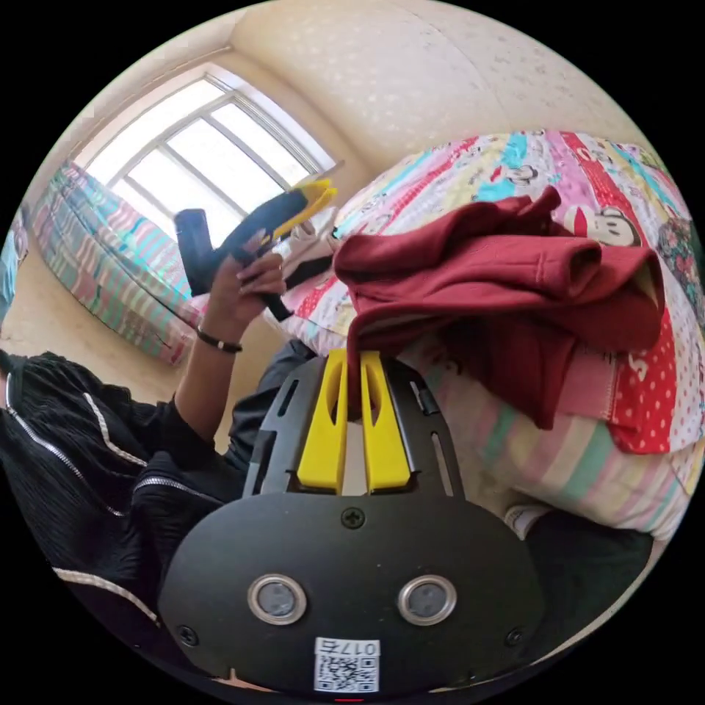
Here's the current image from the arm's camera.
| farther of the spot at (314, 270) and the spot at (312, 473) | spot at (314, 270) |
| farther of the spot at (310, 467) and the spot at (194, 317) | spot at (194, 317) |
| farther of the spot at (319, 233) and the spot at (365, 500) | spot at (319, 233) |
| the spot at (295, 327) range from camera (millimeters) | 610 |
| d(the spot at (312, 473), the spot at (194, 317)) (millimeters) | 1422 |
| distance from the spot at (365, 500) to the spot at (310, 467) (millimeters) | 23 |
